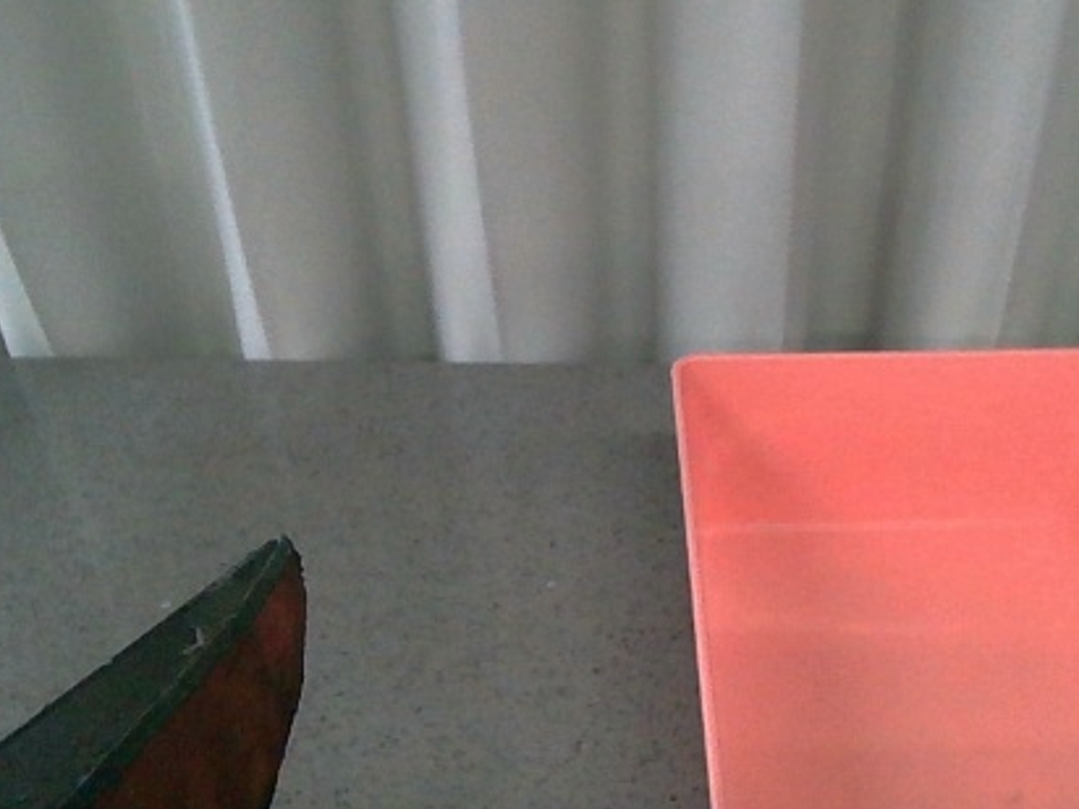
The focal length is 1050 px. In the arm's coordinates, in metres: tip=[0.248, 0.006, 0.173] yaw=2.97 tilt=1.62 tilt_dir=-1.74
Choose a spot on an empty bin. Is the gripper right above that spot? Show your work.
Empty bin: at (975, 674)
Spot straight below the gripper: below the picture
Gap right in the picture ~ 0.137 m
Gap up in the picture ~ 0.271 m
Picture right, in the arm's axes = (cos(yaw), sin(yaw)) = (cos(2.97), sin(2.97)) = (-0.985, 0.171)
Picture up, in the arm's axes = (-sin(yaw), cos(yaw)) = (-0.171, -0.985)
Move = gap right * picture right + gap up * picture up = 0.137 * (-0.985, 0.171) + 0.271 * (-0.171, -0.985) = (-0.181, -0.244) m
New position = tip + move = (0.248, 0.006) + (-0.181, -0.244) = (0.067, -0.238) m
Length of the move = sqrt((-0.181)**2 + (-0.244)**2) = 0.304 m
Lined up (within 0.02 m)? 0.304 >= 0.02, so no
